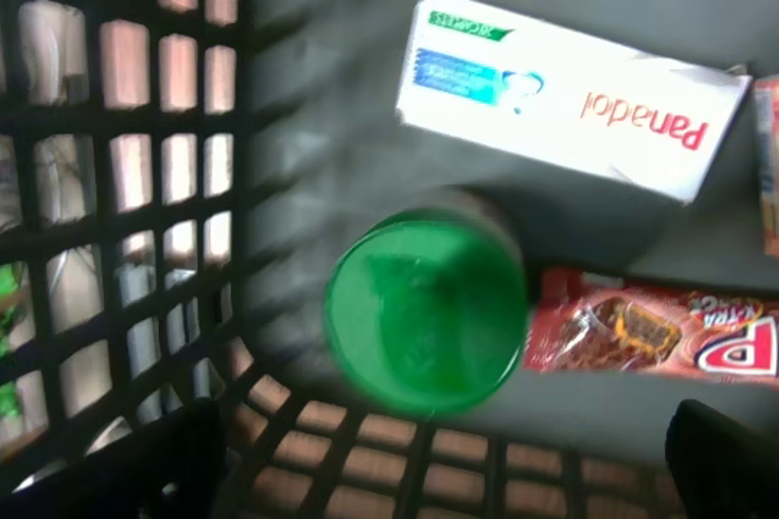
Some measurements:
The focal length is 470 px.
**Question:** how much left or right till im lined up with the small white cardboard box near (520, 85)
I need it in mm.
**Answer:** 31 to the right

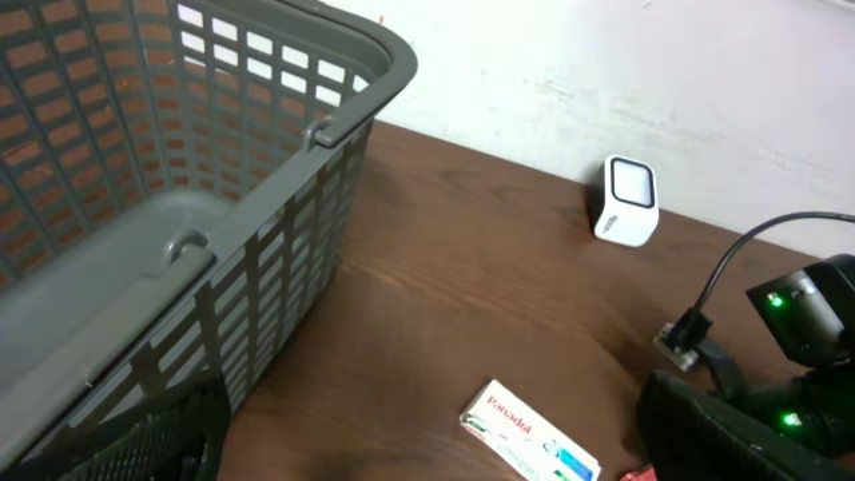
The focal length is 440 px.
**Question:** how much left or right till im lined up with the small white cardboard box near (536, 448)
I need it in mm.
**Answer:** 97 to the right

